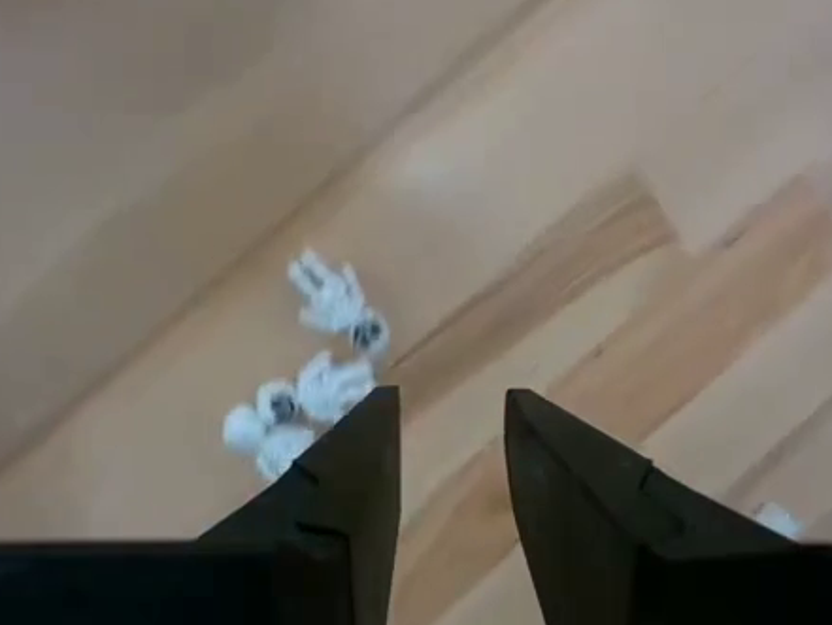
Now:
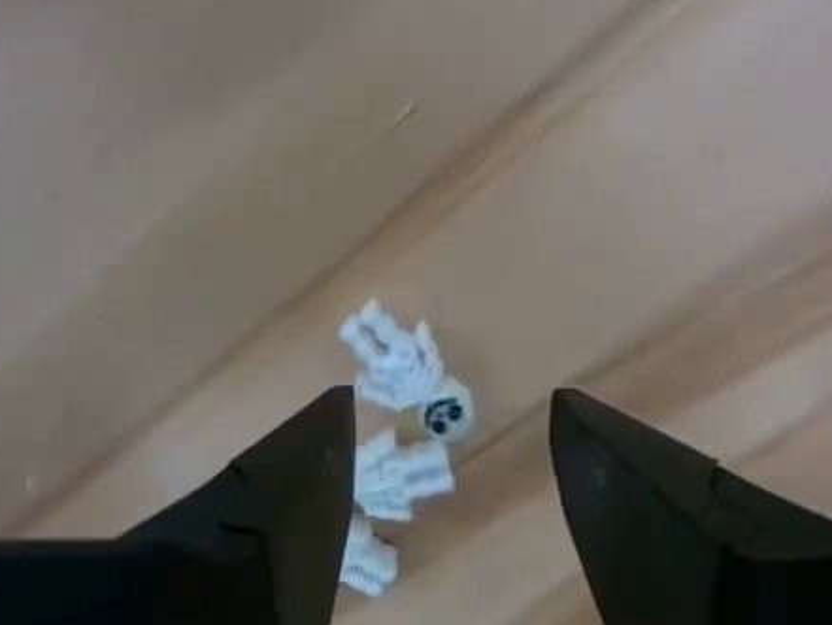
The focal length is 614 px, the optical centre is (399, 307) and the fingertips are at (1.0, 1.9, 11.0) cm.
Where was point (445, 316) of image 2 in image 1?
[364, 258]
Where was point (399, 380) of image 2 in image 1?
[333, 308]
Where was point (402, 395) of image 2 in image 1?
[337, 319]
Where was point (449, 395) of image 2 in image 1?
[371, 318]
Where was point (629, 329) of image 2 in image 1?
[493, 269]
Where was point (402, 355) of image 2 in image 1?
[334, 290]
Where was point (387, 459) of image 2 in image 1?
[325, 372]
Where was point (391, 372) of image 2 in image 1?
[327, 302]
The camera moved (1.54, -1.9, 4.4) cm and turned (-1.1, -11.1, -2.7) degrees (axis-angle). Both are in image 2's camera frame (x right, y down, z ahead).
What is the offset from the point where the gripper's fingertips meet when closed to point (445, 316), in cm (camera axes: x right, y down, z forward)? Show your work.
Match in image 1: (364, 258)
Lens distortion: small
With the camera's turn undone = (364, 258) rotated by (1.1, 11.1, 2.7) degrees = (486, 247)
Parallax in y = 247 - 316 = -69 px
Pixels from centre = 247 - 307 = -60 px
Depth = (focal length * move down - pixels from centre * move ahead) / parallax = (614 * (-1.9) - (-60) * 4.4) / (-69) = (-1166.6 - (-264)) / (-69) = -902.6 / (-69) = 13.1 cm
Right of the camera = (x - centre x) * depth / focal length = (445 - 399) * 13.1 / 614 = 1.0 cm
Down from the camera = (y - centre y) * depth / focal length = (316 - 307) * 13.1 / 614 = 0.2 cm
From the fingertips = (right, down, depth) - fingertips = (1.0, 0.2, 13.1) - (1.0, 1.9, 11.0) = (0.0, -1.7, 2.1) cm
Is that point where the fingertips would close? no
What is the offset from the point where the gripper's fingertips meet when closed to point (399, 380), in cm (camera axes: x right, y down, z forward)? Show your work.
Match in image 1: (333, 308)
Lens distortion: small
With the camera's turn undone = (333, 308) rotated by (1.1, 11.1, 2.7) degrees = (453, 296)
Parallax in y = 296 - 380 = -84 px
Pixels from centre = 296 - 307 = -11 px
Depth = (focal length * move down - pixels from centre * move ahead) / parallax = (614 * (-1.9) - (-11) * 4.4) / (-84) = (-1166.6 - (-48.4)) / (-84) = -1118.2 / (-84) = 13.3 cm
Right of the camera = (x - centre x) * depth / focal length = (399 - 399) * 13.3 / 614 = 0.0 cm
Down from the camera = (y - centre y) * depth / focal length = (380 - 307) * 13.3 / 614 = 1.6 cm
From the fingertips = (right, down, depth) - fingertips = (0.0, 1.6, 13.3) - (1.0, 1.9, 11.0) = (-1.0, -0.3, 2.3) cm
Is that point where the fingertips would close? no
